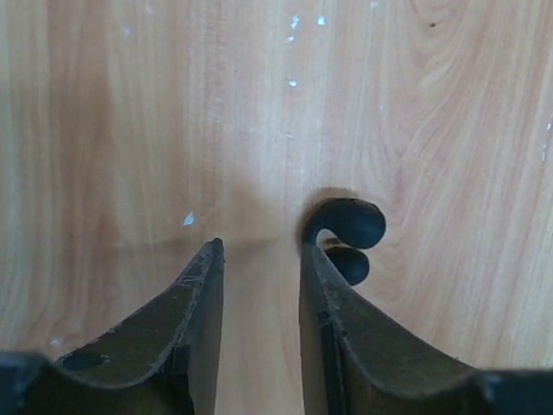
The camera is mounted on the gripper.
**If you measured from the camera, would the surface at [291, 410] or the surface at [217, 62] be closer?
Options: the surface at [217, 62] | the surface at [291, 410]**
the surface at [217, 62]

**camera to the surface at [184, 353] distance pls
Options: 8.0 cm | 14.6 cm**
8.0 cm

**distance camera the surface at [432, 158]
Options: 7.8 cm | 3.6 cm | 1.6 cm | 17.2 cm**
17.2 cm

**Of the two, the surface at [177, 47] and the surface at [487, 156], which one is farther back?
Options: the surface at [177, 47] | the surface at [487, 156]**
the surface at [487, 156]

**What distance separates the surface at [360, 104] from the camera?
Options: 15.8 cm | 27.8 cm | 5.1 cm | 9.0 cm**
15.8 cm

